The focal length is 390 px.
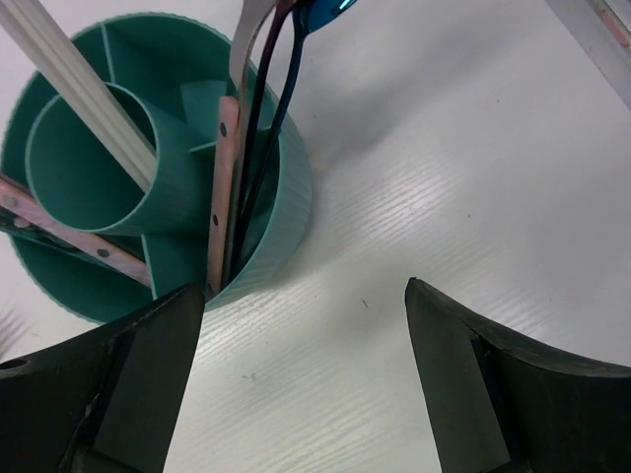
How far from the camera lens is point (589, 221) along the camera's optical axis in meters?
0.228

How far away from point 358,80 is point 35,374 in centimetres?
24.2

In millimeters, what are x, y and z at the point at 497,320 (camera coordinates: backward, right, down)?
(-235, 109, 49)

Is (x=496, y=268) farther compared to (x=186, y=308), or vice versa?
(x=496, y=268)

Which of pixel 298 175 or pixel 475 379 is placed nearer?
pixel 475 379

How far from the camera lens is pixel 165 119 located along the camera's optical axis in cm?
17.1

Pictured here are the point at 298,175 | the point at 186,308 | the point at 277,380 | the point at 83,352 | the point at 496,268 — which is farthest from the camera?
the point at 277,380

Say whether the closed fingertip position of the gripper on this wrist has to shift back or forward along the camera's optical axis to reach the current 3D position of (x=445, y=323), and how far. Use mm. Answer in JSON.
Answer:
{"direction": "back", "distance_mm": 43}

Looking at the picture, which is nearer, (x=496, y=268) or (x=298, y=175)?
(x=298, y=175)

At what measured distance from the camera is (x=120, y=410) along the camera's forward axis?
3.47 inches

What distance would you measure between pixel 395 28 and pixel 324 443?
0.902 ft

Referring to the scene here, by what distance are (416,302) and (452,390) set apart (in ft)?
0.131

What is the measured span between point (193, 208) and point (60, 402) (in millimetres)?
128

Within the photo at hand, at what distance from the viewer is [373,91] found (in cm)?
25.5

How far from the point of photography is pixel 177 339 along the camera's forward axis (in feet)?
0.403

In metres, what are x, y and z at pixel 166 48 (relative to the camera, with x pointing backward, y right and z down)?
(-0.190, -0.075, -0.094)

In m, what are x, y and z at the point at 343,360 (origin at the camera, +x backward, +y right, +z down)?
(-0.250, 0.017, 0.078)

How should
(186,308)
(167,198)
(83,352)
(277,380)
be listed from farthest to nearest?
1. (277,380)
2. (167,198)
3. (186,308)
4. (83,352)

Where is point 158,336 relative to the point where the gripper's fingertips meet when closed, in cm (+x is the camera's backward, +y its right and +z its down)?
(4.1, -3.9, 0.8)

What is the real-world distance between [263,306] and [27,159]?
0.153 m

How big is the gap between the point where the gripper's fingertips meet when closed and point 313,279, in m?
0.107

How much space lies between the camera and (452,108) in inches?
9.66

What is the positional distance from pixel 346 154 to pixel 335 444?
0.617ft

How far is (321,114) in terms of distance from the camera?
0.853 ft

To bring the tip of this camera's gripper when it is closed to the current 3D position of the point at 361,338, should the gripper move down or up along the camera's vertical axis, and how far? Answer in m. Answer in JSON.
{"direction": "down", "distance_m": 0.044}

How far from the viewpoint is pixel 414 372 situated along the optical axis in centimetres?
24.2

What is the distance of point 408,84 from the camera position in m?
0.251
